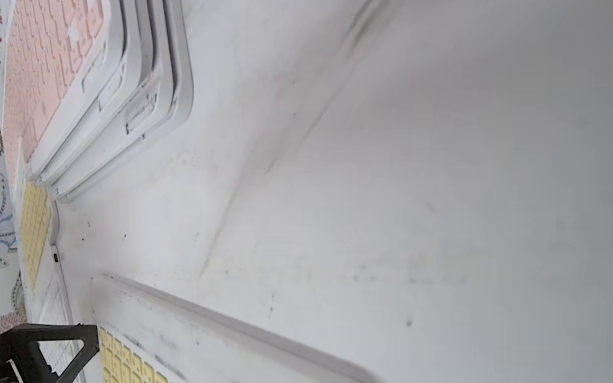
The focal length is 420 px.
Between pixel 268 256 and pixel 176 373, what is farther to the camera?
pixel 176 373

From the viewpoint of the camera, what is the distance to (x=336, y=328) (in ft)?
0.38

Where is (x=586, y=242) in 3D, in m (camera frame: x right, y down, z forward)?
(0.043, 0.008, 0.080)

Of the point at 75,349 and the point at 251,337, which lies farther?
the point at 75,349

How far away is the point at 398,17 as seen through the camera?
10.0 centimetres

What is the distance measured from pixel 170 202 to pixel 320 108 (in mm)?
96

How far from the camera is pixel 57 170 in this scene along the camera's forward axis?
26.2cm

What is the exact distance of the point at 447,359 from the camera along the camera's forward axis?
9.6 centimetres

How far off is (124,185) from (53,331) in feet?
0.44

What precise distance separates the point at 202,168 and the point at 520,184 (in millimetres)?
108

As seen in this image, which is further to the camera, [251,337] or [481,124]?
[251,337]

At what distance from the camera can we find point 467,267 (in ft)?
0.30

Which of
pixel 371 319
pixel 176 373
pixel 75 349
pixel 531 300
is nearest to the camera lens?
pixel 531 300

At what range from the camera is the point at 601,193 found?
0.08 metres

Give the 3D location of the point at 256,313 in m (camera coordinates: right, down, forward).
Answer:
(-0.018, 0.039, 0.141)

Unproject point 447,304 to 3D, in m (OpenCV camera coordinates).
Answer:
(0.028, 0.022, 0.095)

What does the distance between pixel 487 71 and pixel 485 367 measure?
0.172ft

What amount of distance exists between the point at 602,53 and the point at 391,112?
1.39 inches

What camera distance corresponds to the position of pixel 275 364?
128mm

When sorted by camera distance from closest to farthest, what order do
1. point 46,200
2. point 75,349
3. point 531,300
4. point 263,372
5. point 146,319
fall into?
point 531,300
point 263,372
point 146,319
point 75,349
point 46,200

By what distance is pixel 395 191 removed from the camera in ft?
0.34

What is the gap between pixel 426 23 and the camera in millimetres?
96

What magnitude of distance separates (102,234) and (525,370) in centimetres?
24.9
